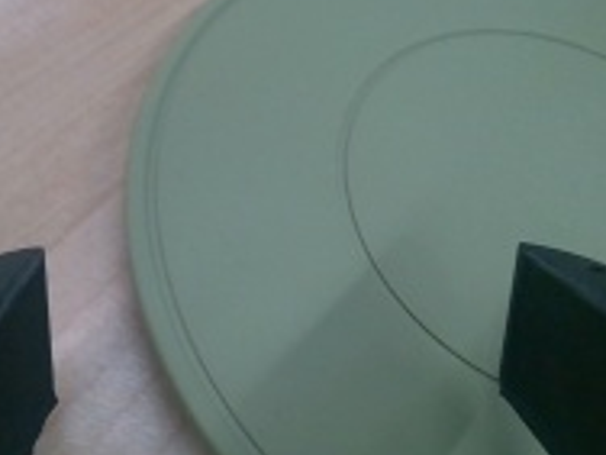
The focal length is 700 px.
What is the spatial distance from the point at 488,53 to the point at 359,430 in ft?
0.302

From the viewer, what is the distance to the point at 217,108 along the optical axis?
13.9cm

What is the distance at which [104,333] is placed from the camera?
12.1cm

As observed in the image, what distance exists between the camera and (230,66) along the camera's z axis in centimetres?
14.5

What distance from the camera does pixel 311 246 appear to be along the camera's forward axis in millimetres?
128

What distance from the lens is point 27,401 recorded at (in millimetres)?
82

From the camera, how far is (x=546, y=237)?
0.129 m

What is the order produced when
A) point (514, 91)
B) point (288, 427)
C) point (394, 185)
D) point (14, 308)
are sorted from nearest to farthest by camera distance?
point (14, 308) < point (288, 427) < point (394, 185) < point (514, 91)

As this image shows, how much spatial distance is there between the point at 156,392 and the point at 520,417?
58mm

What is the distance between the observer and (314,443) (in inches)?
4.39

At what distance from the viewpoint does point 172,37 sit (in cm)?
15.8

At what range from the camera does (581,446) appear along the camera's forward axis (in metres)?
0.086

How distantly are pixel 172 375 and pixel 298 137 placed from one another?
0.054 m

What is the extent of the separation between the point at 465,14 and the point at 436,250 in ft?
0.208

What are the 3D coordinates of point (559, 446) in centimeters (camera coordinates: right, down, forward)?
(3.1, 2.7, 9.0)

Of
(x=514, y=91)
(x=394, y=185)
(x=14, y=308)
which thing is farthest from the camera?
(x=514, y=91)

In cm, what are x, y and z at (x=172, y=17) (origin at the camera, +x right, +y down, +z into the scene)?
(-3.0, -4.8, 16.1)

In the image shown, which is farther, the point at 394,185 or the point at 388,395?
the point at 394,185

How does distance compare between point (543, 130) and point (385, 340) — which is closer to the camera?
point (385, 340)

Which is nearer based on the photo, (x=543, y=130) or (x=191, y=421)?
(x=191, y=421)

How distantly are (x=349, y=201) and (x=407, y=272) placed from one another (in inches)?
0.68

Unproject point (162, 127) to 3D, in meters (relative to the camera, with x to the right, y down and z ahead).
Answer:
(-0.027, -0.019, 0.134)
